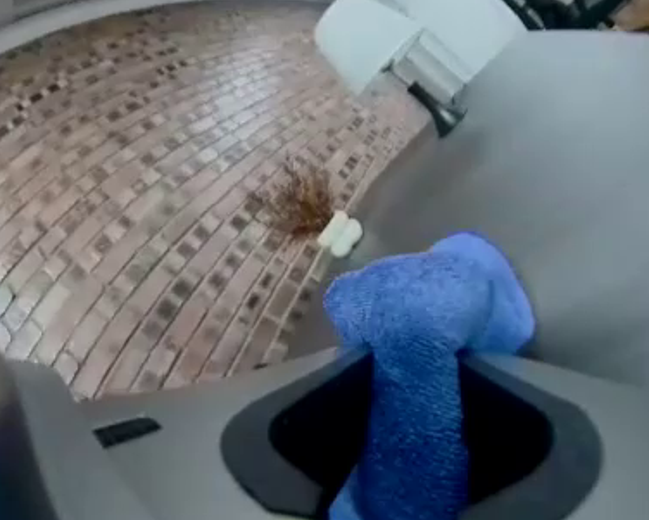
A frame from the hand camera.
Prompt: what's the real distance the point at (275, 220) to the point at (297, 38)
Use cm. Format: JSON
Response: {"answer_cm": 175.8}

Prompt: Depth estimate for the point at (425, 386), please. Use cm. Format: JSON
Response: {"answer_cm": 9.6}

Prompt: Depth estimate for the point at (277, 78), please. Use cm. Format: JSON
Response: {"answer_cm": 124.7}

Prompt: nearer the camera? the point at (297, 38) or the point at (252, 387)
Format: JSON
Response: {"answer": "point at (252, 387)"}

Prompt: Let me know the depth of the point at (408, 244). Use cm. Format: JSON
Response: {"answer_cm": 34.7}

